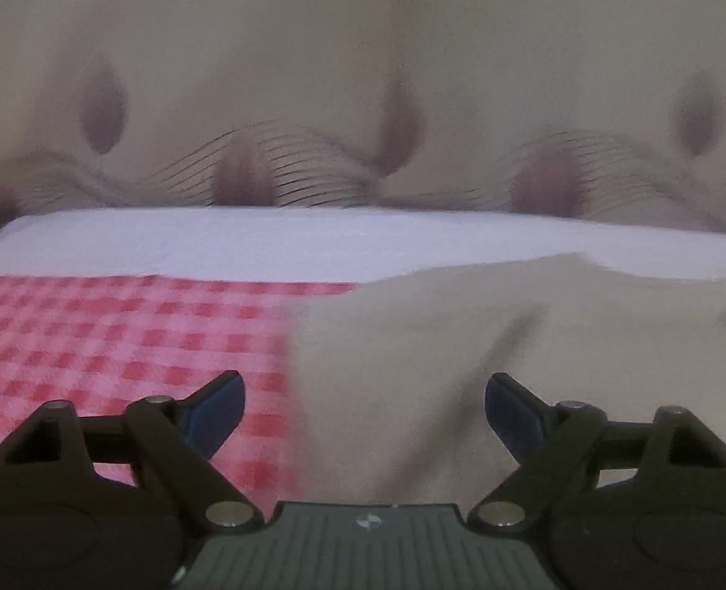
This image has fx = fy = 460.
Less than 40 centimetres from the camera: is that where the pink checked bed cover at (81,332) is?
Yep.
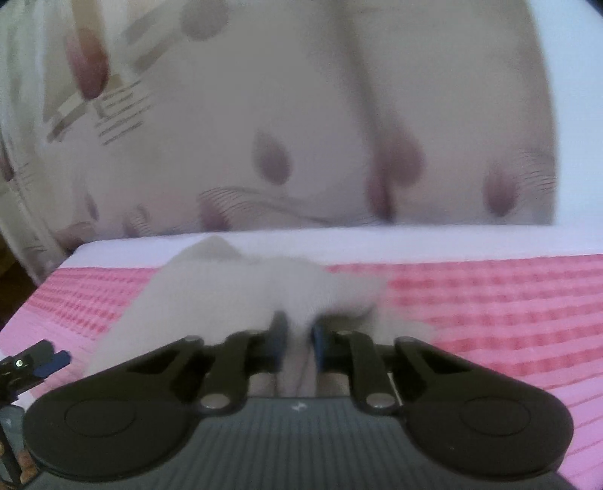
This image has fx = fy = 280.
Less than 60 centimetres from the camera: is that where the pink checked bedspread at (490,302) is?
Yep.
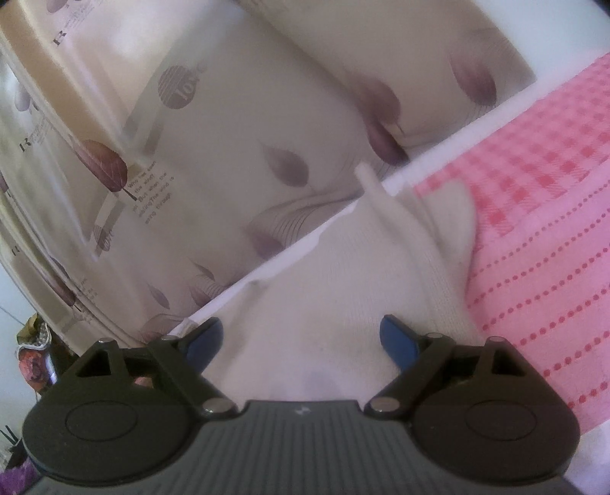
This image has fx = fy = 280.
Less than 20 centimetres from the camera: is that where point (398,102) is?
Nope.
